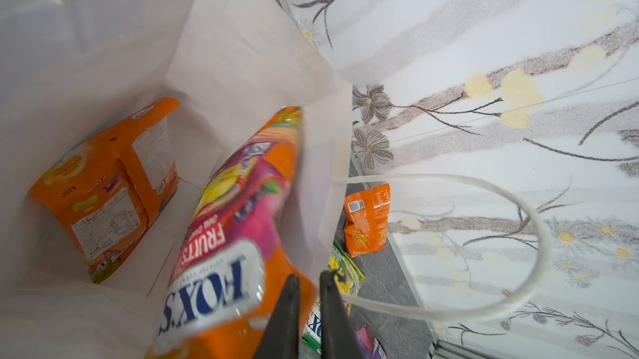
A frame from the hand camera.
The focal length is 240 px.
<question>move needed by the fingertips to reach the bag @ (239, 38), gripper frame
Answer in a sentence.</question>
<answer>Relative to the gripper's fingertips, the bag @ (239, 38) is positioned 4.4 centimeters to the left, 8.1 centimeters up and 10.5 centimeters forward.</answer>
<question>20 centimeters forward along the gripper axis — would that still leave it short of the orange packet @ (107, 189)? Answer yes or no.</question>
<answer>no</answer>
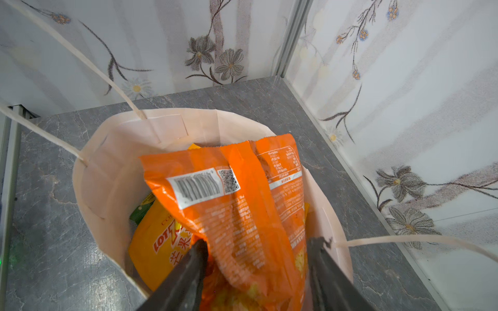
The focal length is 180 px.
<question>move needed by the fingertips to reach the orange packet @ (236, 193), gripper frame
Answer in a sentence.</question>
<answer>Relative to the gripper's fingertips, the orange packet @ (236, 193) is positioned 1.1 centimeters to the left, 1.6 centimeters up and 2.5 centimeters forward.</answer>
<question>6 centimeters forward along the gripper axis — would that still leave it short of the yellow packet @ (151, 242)? Answer yes or no.</question>
<answer>no</answer>
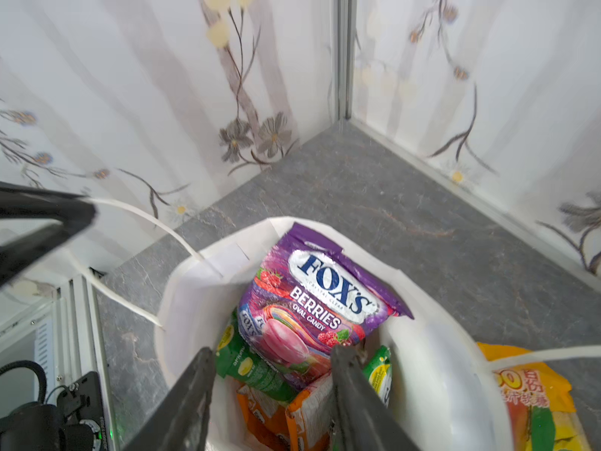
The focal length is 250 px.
<question>move needed by the fingertips to reach the yellow snack @ (540, 406), gripper frame
Answer in a sentence.</question>
<answer>Relative to the gripper's fingertips, the yellow snack @ (540, 406) is positioned 28.2 centimeters to the right, 19.2 centimeters down and 9.4 centimeters forward.</answer>
